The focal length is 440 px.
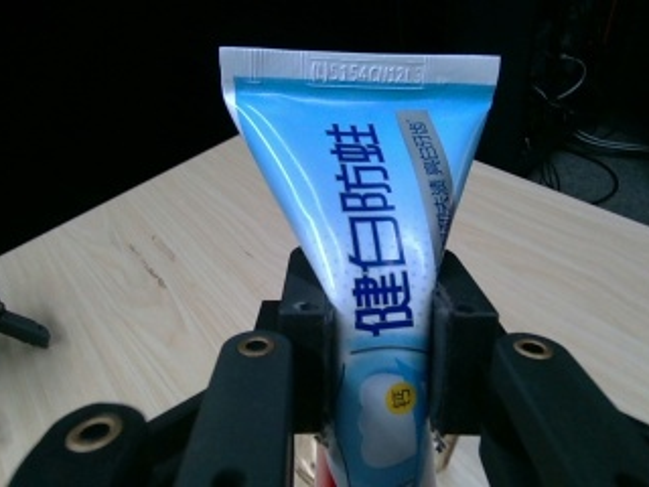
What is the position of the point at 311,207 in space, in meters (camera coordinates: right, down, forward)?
(-0.003, -0.007, 0.087)

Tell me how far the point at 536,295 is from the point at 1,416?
1.383ft

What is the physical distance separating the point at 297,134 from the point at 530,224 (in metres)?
0.361

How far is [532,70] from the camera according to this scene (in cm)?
127.4

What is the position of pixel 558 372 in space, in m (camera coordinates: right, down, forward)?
(0.034, 0.019, 0.063)

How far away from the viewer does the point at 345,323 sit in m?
0.082

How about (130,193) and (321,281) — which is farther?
(130,193)

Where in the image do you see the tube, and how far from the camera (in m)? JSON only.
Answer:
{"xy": [374, 203], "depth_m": 0.087}

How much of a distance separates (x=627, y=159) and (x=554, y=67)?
42.3 cm

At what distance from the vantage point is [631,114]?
1486 mm

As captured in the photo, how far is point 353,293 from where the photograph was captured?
0.082 meters

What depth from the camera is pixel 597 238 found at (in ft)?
1.222

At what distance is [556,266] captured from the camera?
0.356 m

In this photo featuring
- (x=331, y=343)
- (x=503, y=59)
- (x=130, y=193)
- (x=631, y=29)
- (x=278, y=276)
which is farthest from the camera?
(x=631, y=29)

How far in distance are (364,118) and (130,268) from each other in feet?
1.317

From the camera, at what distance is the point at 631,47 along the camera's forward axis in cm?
142.7

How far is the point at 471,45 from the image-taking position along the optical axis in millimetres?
1276

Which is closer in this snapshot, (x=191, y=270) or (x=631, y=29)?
(x=191, y=270)
